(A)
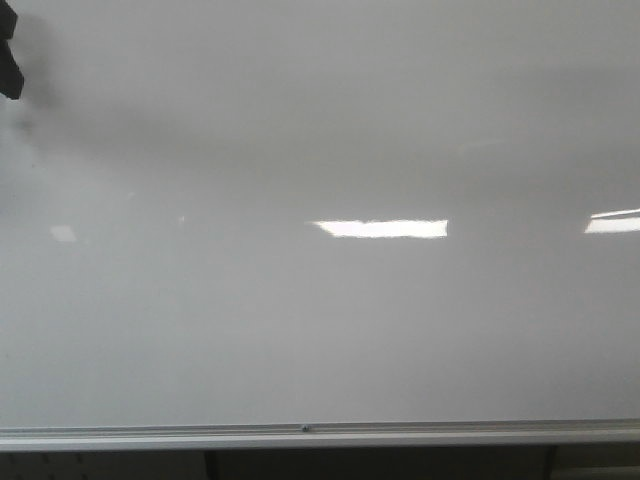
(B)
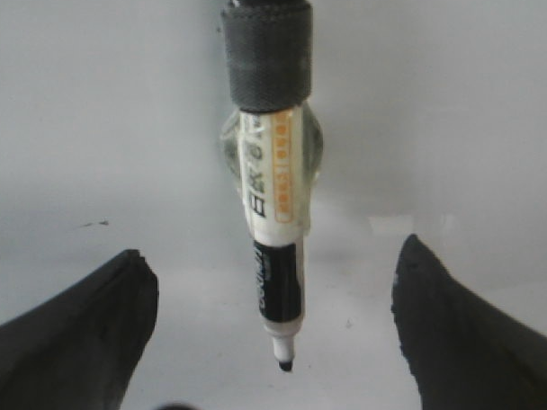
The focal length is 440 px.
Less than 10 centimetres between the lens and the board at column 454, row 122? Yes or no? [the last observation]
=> no
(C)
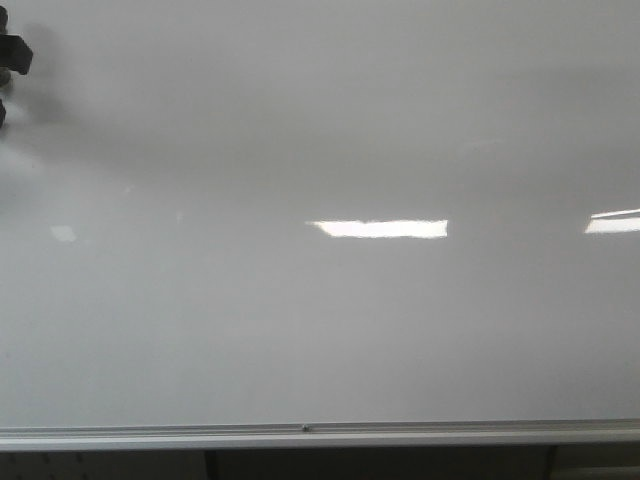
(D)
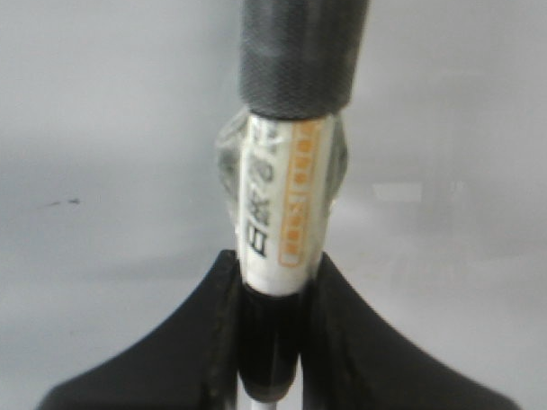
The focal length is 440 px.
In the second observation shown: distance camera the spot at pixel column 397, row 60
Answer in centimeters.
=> 12.4 centimetres
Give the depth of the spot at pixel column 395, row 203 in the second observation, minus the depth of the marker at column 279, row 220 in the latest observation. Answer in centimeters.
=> 6.0 centimetres
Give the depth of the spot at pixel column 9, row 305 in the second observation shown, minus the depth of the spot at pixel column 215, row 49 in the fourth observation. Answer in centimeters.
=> 7.4 centimetres
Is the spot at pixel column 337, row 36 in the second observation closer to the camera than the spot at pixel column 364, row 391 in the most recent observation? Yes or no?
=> no
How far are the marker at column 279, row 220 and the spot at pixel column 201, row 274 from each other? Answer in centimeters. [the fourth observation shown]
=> 6.2 centimetres
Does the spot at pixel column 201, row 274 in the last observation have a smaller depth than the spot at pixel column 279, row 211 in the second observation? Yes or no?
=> no
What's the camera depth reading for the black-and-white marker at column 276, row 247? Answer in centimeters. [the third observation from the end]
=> 12.4 centimetres
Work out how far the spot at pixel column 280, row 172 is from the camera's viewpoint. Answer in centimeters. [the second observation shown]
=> 11.2 centimetres
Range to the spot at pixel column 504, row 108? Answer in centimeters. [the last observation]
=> 11.6 centimetres
